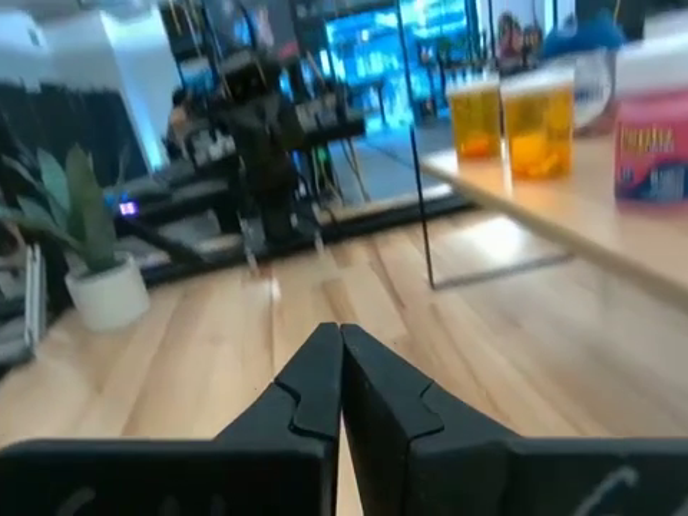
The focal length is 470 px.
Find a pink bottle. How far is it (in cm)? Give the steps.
Pixel: (667, 79)
Edges: (666, 202), (670, 38)
Size in pixels = sqrt((670 - 666)^2 + (202 - 38)^2) = 164 px
Physical size: about 7.4 cm
Distance from the camera = focal length * physical size / size in pixels = 470 * 7.4 / 164 = 21.2 cm
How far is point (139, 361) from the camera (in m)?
0.51
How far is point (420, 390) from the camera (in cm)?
7.1
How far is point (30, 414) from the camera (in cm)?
45.9
